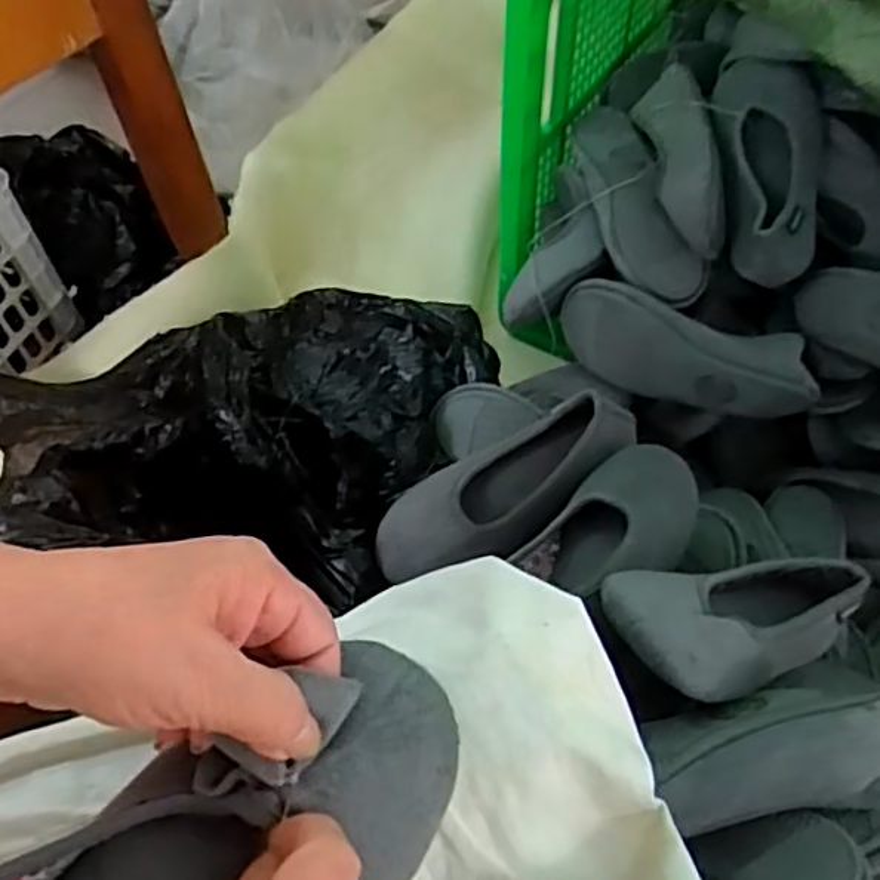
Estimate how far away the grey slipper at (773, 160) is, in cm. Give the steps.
Opposite edges: (758, 59), (786, 284)
True size across the line of sight ≈ 20.7 cm
Size in the image = √((786 - 758)² + (284 - 59)²) = 227 px
Focal length ≈ 830 px
Depth = focal length × true size / size in the image = 830 × 20.7 / 227 = 75.7 cm
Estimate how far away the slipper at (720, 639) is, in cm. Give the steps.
Opposite edges: (602, 608), (869, 587)
True size across the line of sight ≈ 17.8 cm
Size in the image = √((869 - 602)² + (608 - 587)²) = 268 px
Depth = focal length × true size / size in the image = 830 × 17.8 / 268 = 55.1 cm
